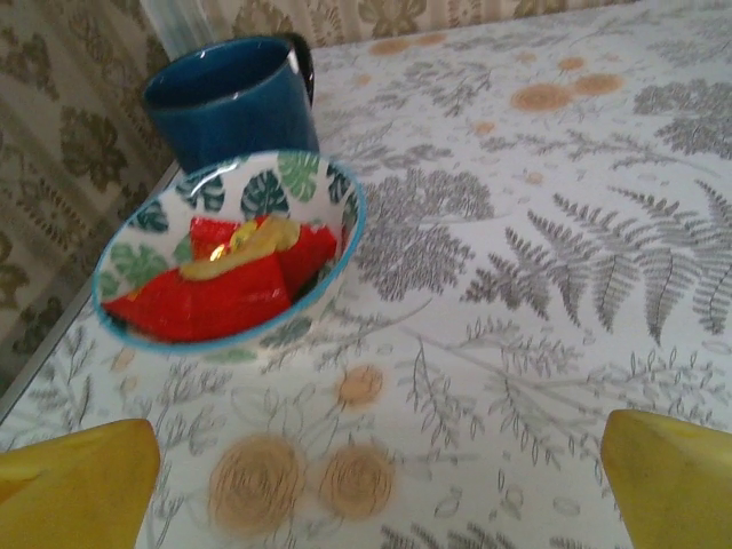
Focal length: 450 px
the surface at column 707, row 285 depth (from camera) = 7.6 in
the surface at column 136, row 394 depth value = 8.5 in
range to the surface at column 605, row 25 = 14.9 in
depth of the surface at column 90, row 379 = 8.9 in
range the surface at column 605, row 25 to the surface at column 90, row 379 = 18.2 in
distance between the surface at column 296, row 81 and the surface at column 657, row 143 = 8.4 in
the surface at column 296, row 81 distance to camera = 9.5 in
